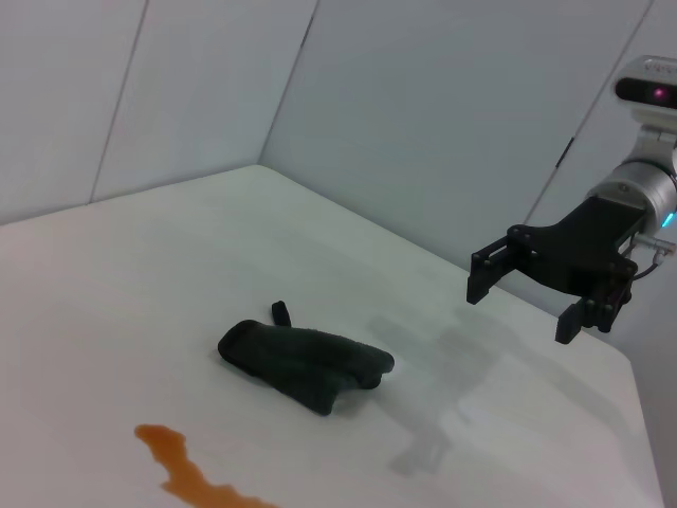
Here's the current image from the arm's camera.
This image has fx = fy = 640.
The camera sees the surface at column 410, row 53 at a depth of 89 cm.
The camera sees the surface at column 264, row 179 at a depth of 94 cm.
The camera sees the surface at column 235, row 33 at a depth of 74 cm.
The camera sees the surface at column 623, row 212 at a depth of 48 cm.
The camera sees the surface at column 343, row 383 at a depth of 51 cm.
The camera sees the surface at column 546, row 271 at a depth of 44 cm.
